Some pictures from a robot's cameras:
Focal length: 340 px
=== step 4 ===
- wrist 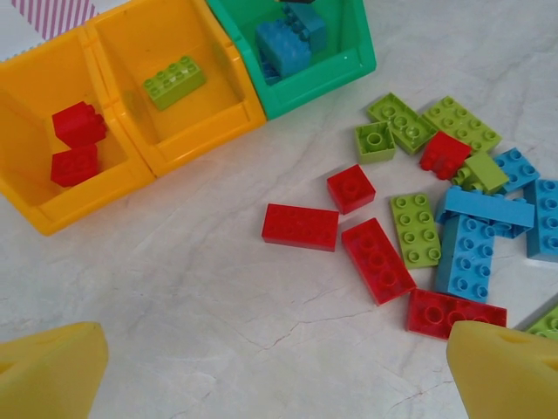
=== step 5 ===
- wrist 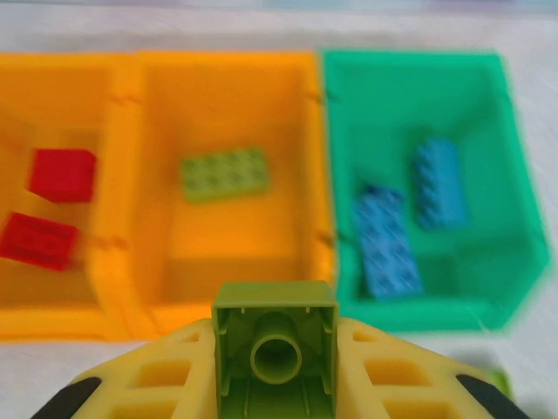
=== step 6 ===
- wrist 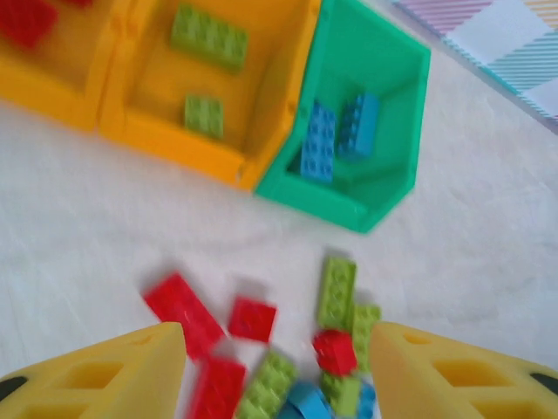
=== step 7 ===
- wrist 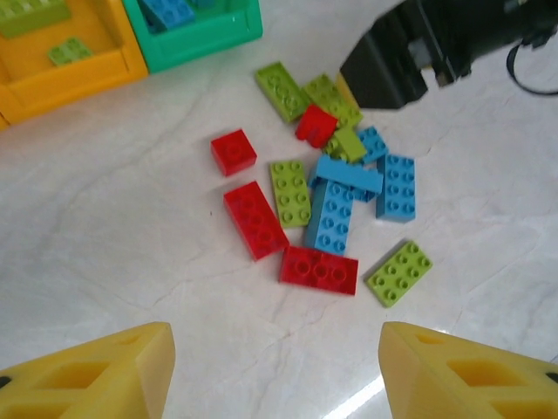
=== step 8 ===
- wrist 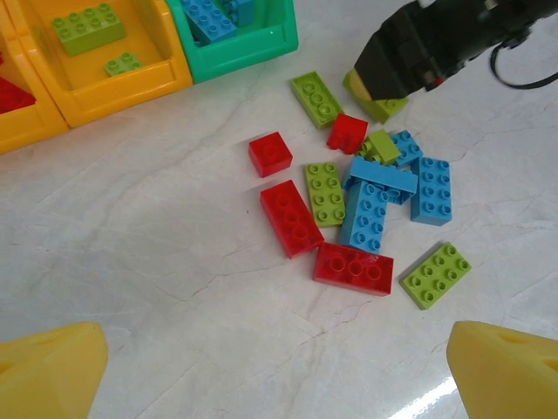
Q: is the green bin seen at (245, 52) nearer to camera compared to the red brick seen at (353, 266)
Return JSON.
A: {"estimate": false}
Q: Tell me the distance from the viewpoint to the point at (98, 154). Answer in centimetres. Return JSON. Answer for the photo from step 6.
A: {"estimate_cm": 26.1}
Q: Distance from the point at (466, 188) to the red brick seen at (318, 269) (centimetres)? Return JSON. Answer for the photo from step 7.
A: {"estimate_cm": 20.0}
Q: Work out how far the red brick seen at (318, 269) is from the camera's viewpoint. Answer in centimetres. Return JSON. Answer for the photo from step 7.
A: {"estimate_cm": 29.2}
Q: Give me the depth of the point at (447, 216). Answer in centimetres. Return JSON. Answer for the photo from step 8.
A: {"estimate_cm": 32.0}
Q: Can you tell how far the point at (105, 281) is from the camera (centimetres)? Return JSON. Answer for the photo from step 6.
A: {"estimate_cm": 25.2}
